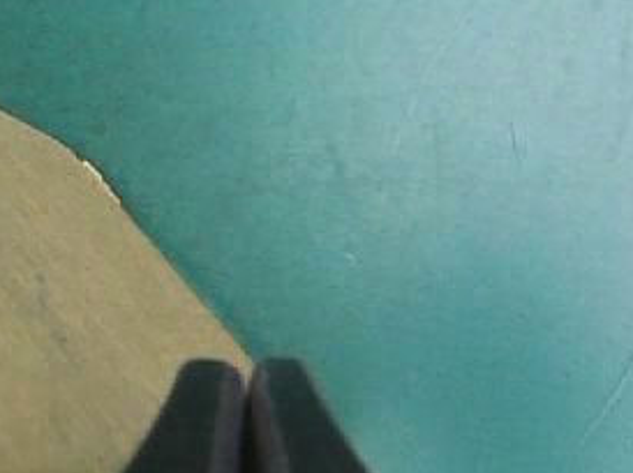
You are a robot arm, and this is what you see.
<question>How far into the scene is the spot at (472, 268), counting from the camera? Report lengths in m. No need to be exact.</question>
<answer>0.27 m</answer>
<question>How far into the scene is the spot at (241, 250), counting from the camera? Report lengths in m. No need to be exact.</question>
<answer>0.28 m</answer>
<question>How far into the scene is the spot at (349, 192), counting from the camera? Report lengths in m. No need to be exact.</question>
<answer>0.28 m</answer>
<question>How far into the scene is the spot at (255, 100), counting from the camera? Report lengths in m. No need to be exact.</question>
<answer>0.28 m</answer>
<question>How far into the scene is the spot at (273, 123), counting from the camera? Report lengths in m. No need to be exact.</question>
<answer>0.28 m</answer>
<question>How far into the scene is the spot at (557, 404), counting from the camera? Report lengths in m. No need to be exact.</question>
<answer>0.27 m</answer>
